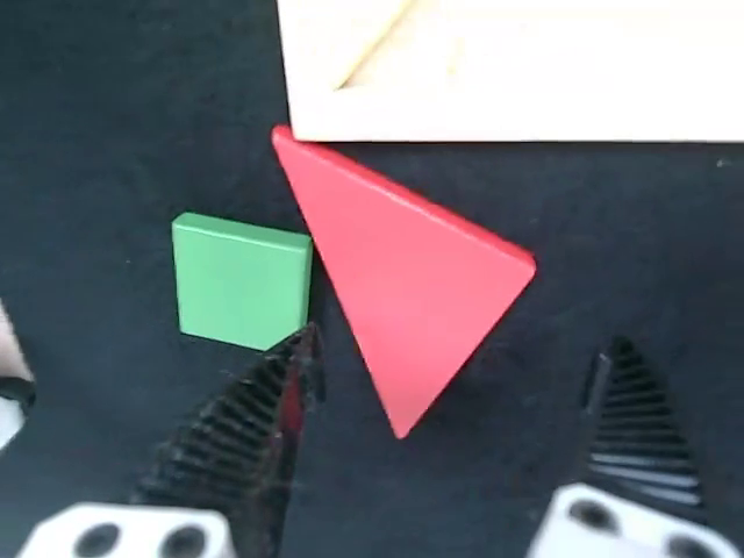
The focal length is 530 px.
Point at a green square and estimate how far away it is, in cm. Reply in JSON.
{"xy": [243, 283], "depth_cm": 14.1}
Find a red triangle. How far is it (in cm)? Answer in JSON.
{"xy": [407, 272], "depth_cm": 13.6}
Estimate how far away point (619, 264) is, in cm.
13.2
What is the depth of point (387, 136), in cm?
11.9
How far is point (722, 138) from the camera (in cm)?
11.1
